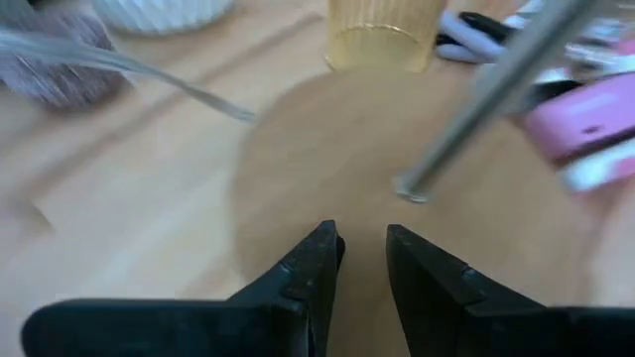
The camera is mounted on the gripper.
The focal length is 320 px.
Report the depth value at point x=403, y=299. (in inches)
Around 3.2 in.
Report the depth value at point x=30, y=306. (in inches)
Around 4.8 in.
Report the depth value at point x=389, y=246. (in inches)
Around 3.7 in.
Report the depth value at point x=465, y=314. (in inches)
Around 2.1 in.
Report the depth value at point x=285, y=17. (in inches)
Around 8.7 in.
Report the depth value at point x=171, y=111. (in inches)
Around 6.9 in.
